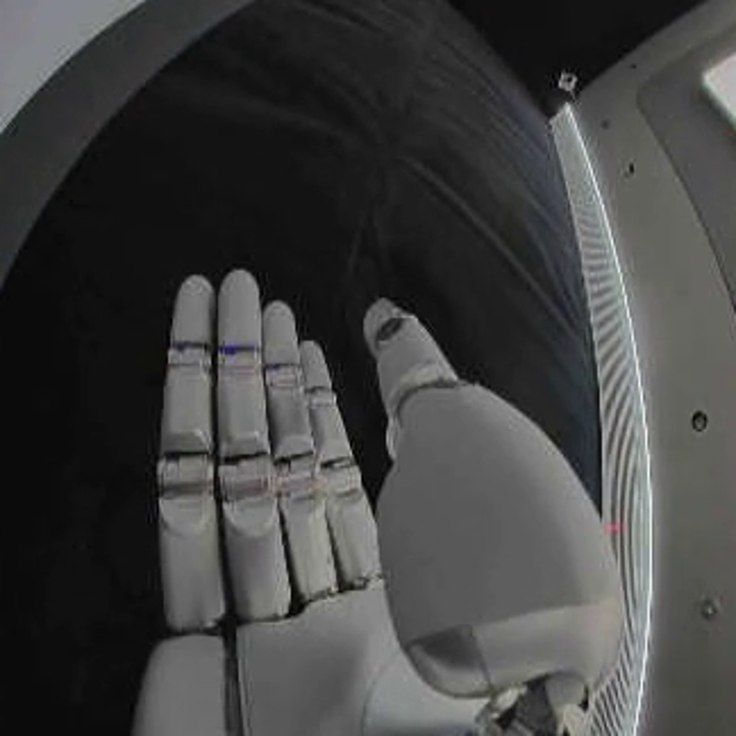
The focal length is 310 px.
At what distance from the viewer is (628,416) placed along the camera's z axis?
3.600ft

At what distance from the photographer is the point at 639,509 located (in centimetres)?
92.6

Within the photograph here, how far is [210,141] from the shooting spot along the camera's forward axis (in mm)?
612

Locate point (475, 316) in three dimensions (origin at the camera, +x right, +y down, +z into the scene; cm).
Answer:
(33.0, -13.1, 90.5)

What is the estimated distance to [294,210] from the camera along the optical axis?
0.681m

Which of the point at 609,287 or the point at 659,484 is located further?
the point at 609,287

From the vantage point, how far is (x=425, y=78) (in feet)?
3.801

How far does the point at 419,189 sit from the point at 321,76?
44.2 centimetres

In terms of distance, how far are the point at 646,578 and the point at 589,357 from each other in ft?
2.890

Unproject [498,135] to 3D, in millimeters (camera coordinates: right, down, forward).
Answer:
(665, -1007, 1377)

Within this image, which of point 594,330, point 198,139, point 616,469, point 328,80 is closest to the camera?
point 198,139

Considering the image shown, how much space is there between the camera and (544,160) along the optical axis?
5.481 feet

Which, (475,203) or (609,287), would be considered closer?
(475,203)

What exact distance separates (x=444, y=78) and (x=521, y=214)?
2.186 ft

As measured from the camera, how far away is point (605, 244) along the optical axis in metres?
1.443

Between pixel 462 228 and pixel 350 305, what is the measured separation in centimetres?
52.6

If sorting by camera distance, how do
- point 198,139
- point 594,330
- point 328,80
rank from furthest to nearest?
point 594,330 → point 328,80 → point 198,139

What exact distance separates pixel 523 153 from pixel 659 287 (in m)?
0.952

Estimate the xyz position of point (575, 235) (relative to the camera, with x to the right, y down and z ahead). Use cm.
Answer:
(129.5, -71.1, 161.4)

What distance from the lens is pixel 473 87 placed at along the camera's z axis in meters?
1.405

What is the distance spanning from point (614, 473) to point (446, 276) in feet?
3.491

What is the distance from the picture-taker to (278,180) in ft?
2.225

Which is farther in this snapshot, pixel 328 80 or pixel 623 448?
pixel 623 448
